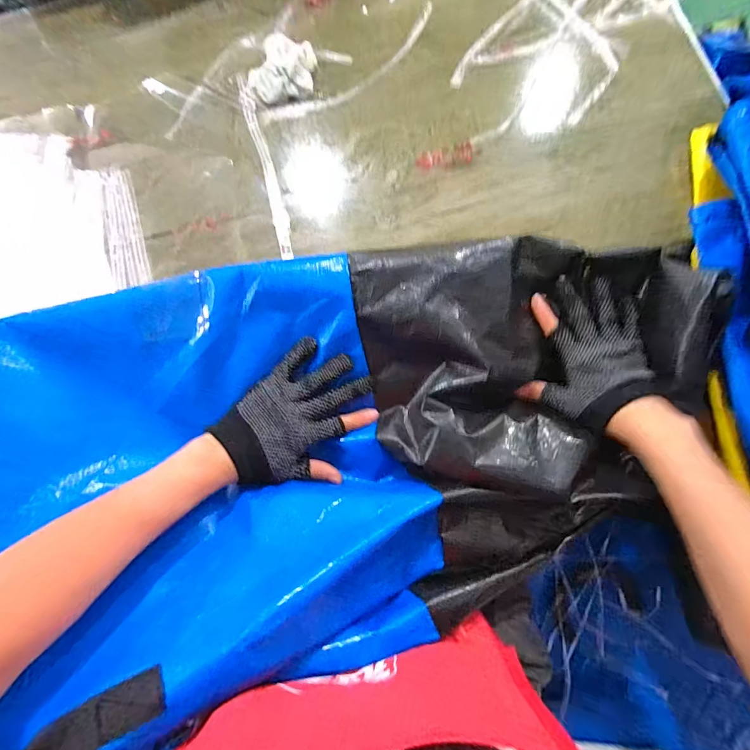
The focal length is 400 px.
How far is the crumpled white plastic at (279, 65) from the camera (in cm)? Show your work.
Endpoints: (280, 32), (280, 104)
True size ≈ 8.6 cm
Size in pixels = 104 − 32 = 72 px
Depth = focal length × true size ÷ size in pixels = 400 × 8.6 ÷ 72 = 47.8 cm
